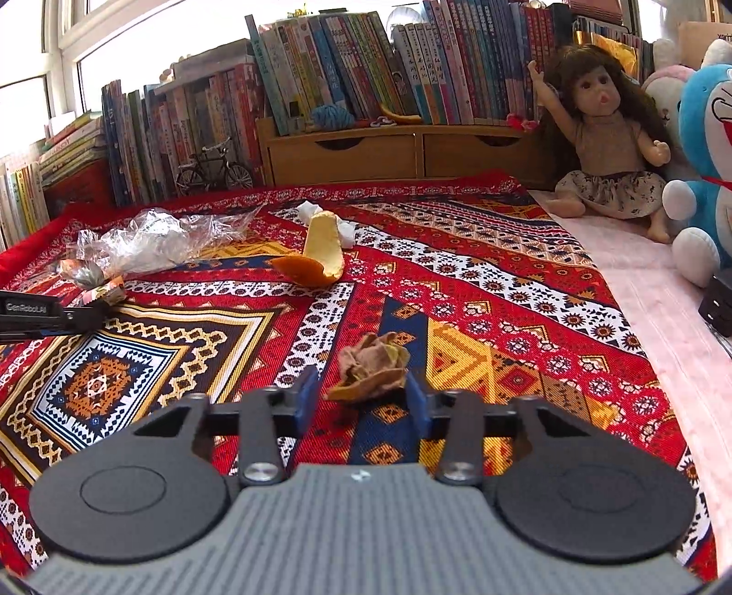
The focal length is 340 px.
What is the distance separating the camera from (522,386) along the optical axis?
15.7 cm

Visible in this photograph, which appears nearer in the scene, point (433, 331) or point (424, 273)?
point (433, 331)

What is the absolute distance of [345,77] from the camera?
0.480m

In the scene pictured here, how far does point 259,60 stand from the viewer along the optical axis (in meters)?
0.449

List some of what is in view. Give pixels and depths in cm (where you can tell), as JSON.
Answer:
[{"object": "peel", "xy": [320, 256]}, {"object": "black box", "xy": [718, 301]}, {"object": "blue plush toy", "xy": [708, 160]}, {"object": "crumpled brown scrap", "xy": [373, 366], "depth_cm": 14.7}, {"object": "doll", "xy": [604, 137], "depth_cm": 31.3}, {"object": "bag", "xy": [147, 242], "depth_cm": 26.8}]

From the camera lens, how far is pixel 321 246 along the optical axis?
0.906ft

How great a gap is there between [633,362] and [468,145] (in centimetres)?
40.2

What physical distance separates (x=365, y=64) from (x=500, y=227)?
0.362 metres

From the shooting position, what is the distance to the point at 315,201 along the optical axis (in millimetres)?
437

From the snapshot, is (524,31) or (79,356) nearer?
(79,356)

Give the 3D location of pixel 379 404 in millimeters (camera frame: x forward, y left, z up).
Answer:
(153, -8, -52)

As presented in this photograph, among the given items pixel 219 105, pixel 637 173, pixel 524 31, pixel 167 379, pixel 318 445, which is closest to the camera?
pixel 318 445

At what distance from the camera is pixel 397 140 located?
18.45 inches

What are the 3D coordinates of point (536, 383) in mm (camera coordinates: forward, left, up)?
(157, -90, -47)

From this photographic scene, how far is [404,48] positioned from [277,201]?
300 millimetres

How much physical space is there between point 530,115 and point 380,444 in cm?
52.8

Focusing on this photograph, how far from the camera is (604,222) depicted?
0.318m

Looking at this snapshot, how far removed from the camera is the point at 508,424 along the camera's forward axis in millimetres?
81
